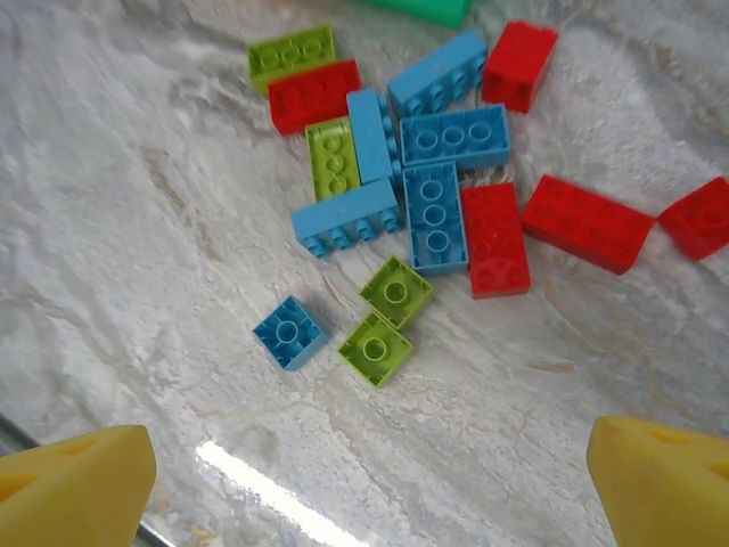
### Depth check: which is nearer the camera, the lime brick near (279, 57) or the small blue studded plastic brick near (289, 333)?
The small blue studded plastic brick.

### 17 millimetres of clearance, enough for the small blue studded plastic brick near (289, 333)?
No.

